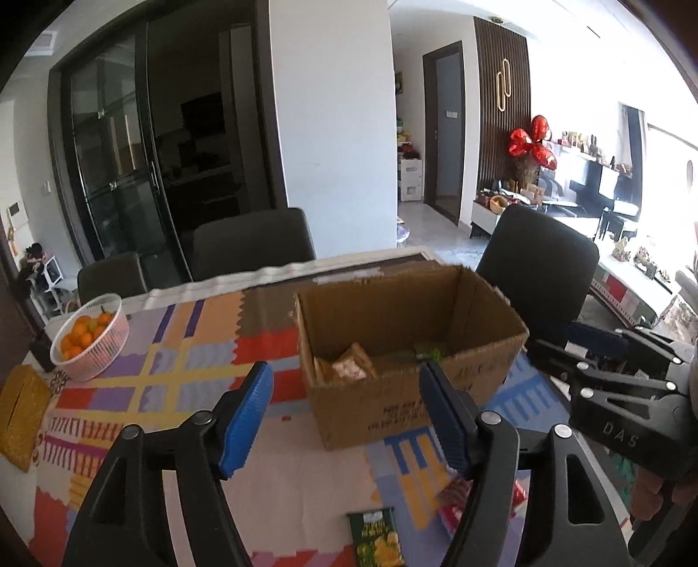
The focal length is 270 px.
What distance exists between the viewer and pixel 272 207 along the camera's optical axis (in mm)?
1417

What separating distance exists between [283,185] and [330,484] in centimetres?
131.4

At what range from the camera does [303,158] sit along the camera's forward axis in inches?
47.40

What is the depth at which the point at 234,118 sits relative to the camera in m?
1.197

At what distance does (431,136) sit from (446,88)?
2.369 feet

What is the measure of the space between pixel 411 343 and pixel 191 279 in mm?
1621

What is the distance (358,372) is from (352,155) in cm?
121.9

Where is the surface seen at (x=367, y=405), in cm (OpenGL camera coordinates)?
(2.0, -10.1, -23.5)

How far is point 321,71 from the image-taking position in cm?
94.7

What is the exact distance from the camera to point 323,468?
0.918 ft

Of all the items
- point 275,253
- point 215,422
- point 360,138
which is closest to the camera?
point 215,422

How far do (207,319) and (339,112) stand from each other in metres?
1.147

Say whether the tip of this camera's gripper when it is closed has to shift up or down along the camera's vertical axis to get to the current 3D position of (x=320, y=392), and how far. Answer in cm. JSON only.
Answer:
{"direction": "down", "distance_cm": 4.4}

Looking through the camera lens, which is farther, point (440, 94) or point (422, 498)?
point (440, 94)

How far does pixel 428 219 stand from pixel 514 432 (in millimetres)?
3215

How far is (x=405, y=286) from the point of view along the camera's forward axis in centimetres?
34.6

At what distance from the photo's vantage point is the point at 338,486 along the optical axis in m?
0.259

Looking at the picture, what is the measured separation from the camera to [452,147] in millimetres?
2764

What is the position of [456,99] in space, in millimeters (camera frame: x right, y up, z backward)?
(1296, 2323, -2318)

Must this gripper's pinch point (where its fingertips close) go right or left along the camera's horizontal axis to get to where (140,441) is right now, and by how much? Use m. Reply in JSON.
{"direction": "left", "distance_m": 0.056}

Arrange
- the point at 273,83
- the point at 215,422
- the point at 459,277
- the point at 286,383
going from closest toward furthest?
the point at 215,422
the point at 459,277
the point at 286,383
the point at 273,83

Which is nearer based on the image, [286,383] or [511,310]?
[511,310]

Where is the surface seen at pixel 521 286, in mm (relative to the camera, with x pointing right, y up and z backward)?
(540, 31, -699)

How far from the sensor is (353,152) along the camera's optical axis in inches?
48.51

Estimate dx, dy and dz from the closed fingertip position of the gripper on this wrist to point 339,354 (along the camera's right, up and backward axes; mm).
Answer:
(-10, -51, -265)

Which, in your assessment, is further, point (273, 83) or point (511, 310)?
point (273, 83)

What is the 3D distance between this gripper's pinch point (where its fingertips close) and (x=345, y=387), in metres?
0.090
